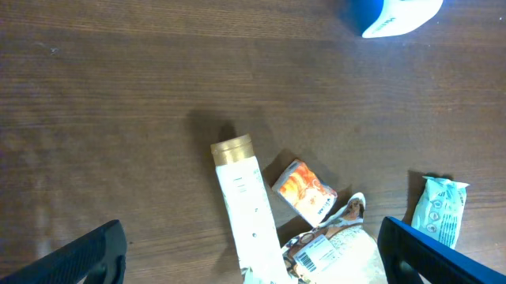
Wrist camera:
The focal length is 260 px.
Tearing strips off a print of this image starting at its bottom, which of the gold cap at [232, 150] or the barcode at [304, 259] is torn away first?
the barcode
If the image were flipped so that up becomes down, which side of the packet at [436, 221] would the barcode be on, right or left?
left
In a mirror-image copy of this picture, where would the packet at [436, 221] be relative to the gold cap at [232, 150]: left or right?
left
